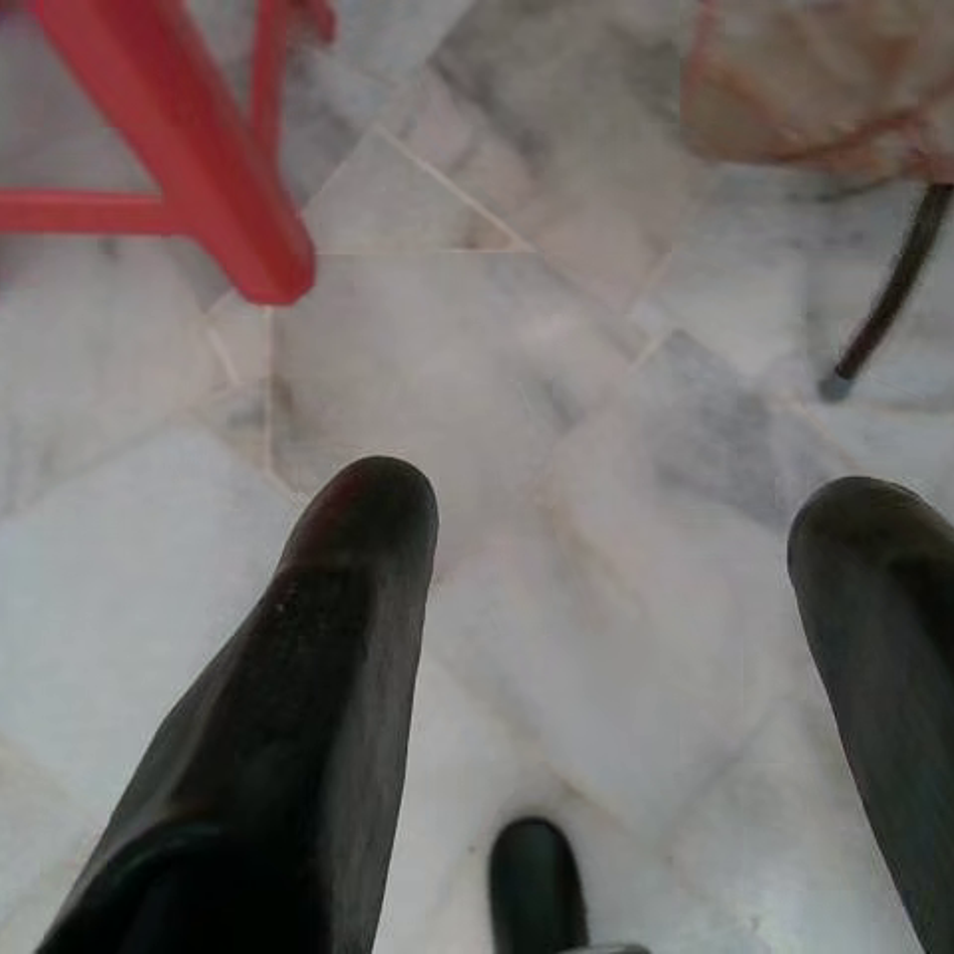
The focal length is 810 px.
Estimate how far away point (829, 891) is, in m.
0.612
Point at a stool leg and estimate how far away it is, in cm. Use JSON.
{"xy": [136, 54], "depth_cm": 45.6}
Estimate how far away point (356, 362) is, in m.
0.703
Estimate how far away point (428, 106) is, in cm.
78.2
